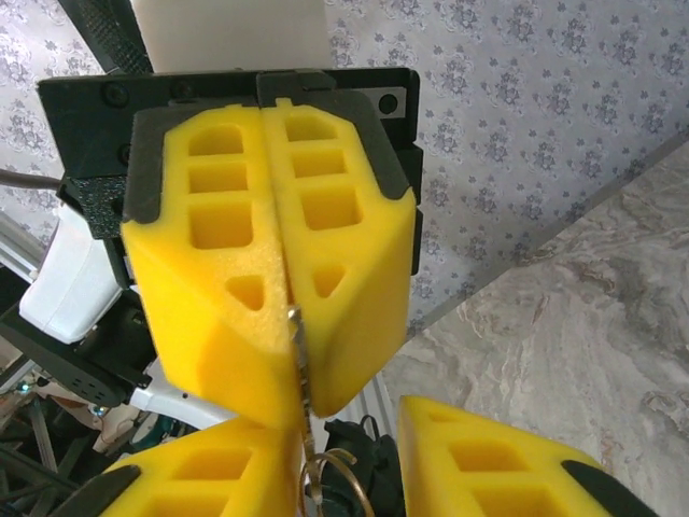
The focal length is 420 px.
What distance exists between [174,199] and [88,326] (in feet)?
1.111

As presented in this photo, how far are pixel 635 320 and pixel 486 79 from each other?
0.388 meters

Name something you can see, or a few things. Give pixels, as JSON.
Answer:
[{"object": "keyring", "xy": [342, 487]}]

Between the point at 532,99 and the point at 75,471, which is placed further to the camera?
the point at 75,471

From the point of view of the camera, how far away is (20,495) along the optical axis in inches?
109.25

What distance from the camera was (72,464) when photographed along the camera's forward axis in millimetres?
2965

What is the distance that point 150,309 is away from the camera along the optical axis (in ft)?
0.232

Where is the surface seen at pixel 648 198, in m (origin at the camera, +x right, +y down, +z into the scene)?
(0.438, -0.087, 0.603)

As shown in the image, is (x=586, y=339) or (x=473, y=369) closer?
(x=586, y=339)

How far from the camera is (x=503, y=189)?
0.697 metres

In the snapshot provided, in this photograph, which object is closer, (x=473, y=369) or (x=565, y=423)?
(x=565, y=423)

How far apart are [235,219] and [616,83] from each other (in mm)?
772

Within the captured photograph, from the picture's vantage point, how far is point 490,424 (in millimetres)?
75

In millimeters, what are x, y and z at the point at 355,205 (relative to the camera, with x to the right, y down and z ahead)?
(2, -10, 77)

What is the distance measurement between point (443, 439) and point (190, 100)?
96 millimetres

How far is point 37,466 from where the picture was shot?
282.7 cm

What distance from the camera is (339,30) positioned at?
0.575m

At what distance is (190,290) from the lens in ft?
0.198
